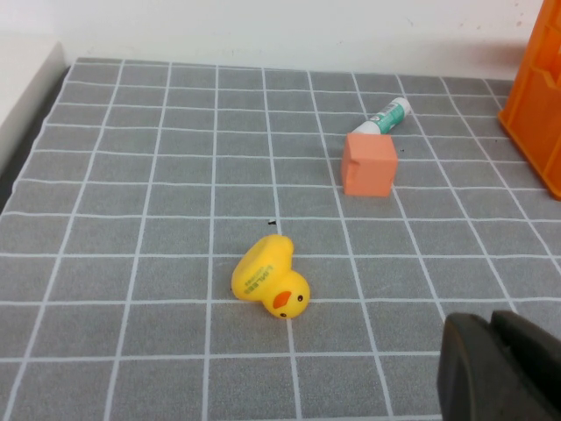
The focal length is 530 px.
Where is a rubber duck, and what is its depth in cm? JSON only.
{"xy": [264, 276], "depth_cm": 29.8}
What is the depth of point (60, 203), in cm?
37.1
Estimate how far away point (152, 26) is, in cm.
53.8
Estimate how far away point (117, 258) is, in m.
0.34
